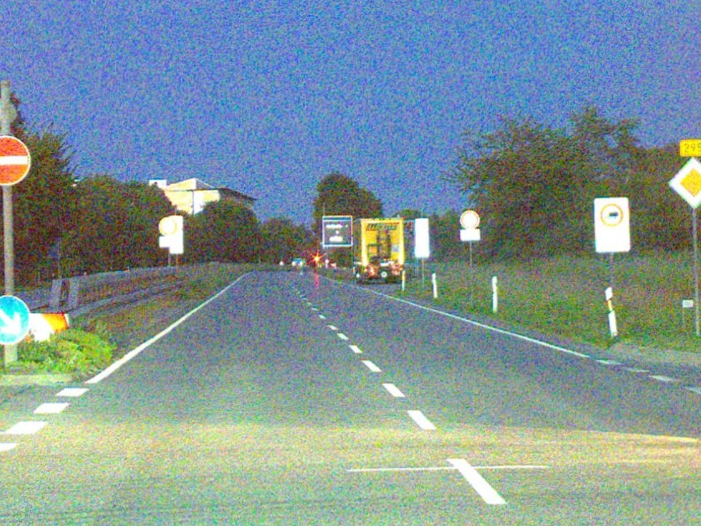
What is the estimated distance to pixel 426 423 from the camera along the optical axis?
2651 centimetres

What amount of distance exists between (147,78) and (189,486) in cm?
1644

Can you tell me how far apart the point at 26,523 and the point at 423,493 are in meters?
3.22

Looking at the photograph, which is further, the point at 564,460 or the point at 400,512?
the point at 564,460

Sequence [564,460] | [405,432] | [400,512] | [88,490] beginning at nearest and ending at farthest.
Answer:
[400,512], [88,490], [564,460], [405,432]

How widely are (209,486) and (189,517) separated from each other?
7.00 feet

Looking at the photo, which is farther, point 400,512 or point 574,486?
point 574,486

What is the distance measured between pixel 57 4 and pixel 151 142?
6.67 ft

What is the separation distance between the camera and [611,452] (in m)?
22.8

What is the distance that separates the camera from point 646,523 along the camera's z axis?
16712mm

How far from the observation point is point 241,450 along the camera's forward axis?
2268 centimetres

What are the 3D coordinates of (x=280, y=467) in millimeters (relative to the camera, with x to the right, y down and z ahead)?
(-512, 1479, 20893)

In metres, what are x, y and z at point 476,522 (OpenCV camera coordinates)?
(0.73, 1.49, 16.66)

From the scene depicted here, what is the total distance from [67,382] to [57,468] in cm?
1267

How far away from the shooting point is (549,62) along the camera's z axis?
224ft

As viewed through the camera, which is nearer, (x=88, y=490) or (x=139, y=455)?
(x=88, y=490)

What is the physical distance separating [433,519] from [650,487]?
9.56 ft

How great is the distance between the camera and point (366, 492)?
1880 cm

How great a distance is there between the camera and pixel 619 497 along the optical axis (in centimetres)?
1861

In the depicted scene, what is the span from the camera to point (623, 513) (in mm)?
17362

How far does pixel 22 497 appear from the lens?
18.3 m

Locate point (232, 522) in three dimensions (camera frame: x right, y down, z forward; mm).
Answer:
(-681, 1493, 16641)

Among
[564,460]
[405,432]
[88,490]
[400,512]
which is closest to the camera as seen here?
[400,512]
